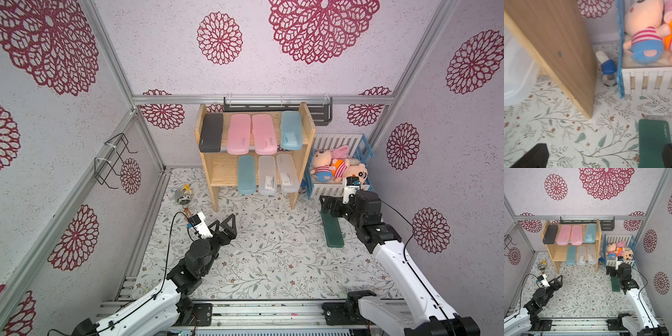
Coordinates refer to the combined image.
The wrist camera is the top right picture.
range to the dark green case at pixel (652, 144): 26 centimetres.
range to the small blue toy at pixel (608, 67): 36 centimetres.
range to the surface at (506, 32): 26 centimetres.
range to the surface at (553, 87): 48 centimetres.
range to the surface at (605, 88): 40 centimetres.
